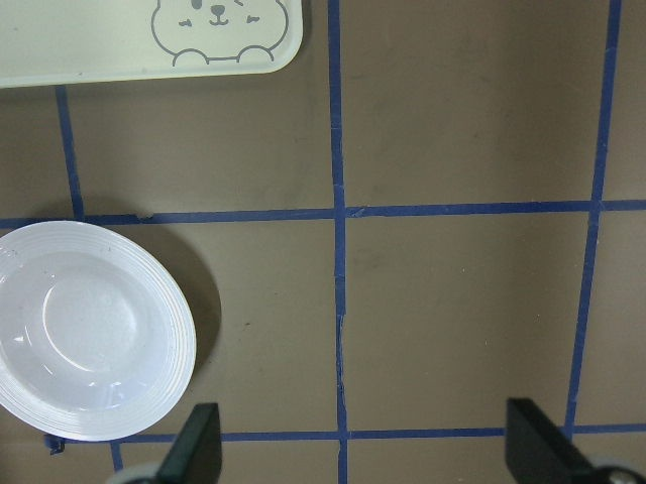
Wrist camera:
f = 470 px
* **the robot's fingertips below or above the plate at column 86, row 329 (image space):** Below
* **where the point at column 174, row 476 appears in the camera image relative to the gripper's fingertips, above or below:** Below
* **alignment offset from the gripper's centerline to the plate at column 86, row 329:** Left 9.8 inches, down 2.2 inches
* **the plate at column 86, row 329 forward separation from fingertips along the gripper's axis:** 11.7 inches
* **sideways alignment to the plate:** Left 9.8 inches
